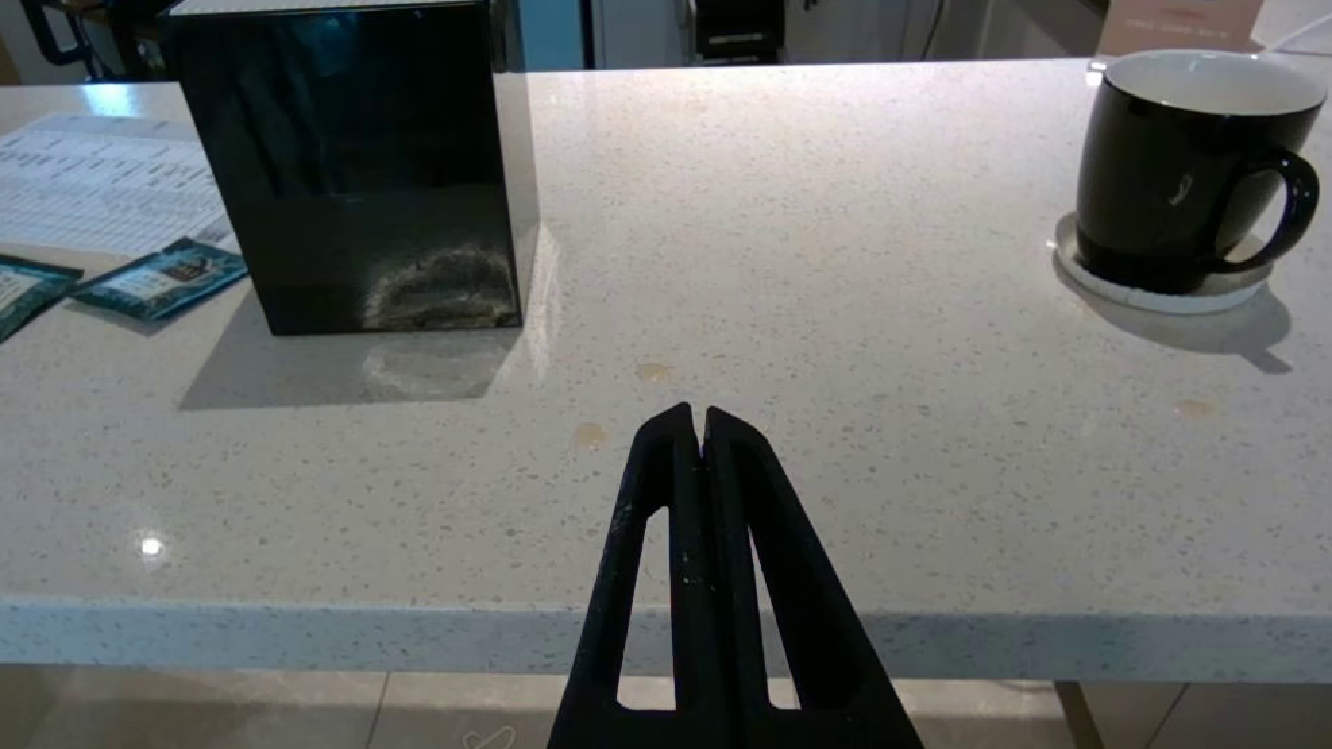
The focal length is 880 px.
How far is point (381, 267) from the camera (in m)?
0.39
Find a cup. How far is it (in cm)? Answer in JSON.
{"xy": [1207, 112], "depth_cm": 37.3}
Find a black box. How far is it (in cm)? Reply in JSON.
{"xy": [355, 85], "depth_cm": 33.8}
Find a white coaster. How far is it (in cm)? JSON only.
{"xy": [1231, 288], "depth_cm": 42.3}
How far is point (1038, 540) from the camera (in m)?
0.32
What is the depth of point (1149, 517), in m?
0.33
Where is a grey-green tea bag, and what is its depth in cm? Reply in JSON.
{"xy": [181, 274], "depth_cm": 45.2}
